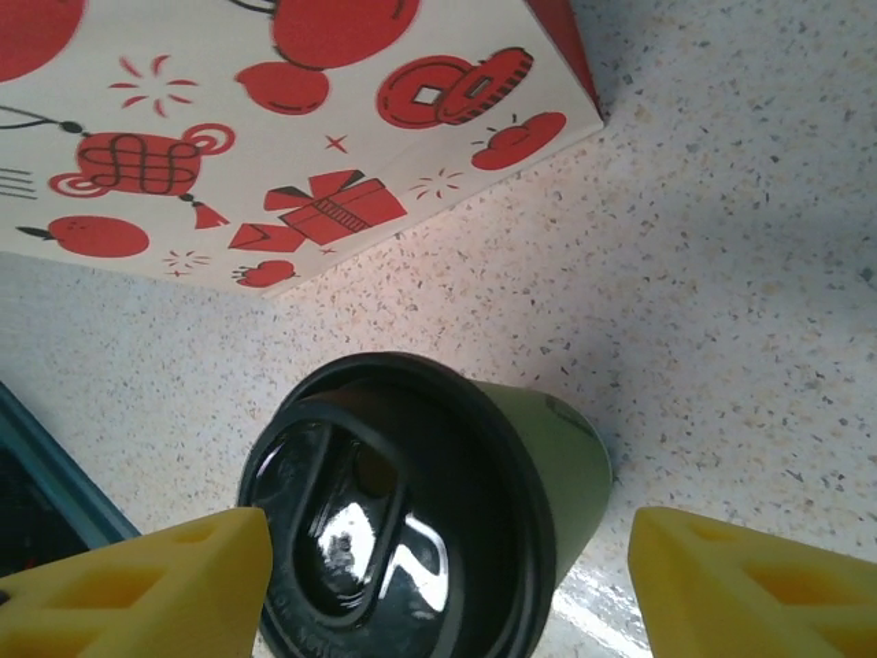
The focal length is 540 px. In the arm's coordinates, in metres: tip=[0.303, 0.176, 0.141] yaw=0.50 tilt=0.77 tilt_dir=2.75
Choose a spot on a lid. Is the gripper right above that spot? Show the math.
Lid: at (398, 528)
Going straight down, the gripper lands at: (488, 516)
Error right in the image ≈ -0.019 m
Error up in the image ≈ -0.003 m
Image right, in the arm's axes = (cos(yaw), sin(yaw)) = (cos(0.50), sin(0.50)) = (0.878, 0.479)
Image up, in the arm's axes = (-sin(yaw), cos(yaw)) = (-0.479, 0.878)
Move = error right × image right + error up × image up = -0.019 × (0.878, 0.479) + (-0.003) × (-0.479, 0.878) = (-0.015, -0.012) m
Target = tip + move = (0.303, 0.176) + (-0.015, -0.012) = (0.288, 0.164) m
Distance to move = √((-0.015)² + (-0.012)²) = 0.019 m
Lined up (within 0.02 m)? 0.019 < 0.02, so yes
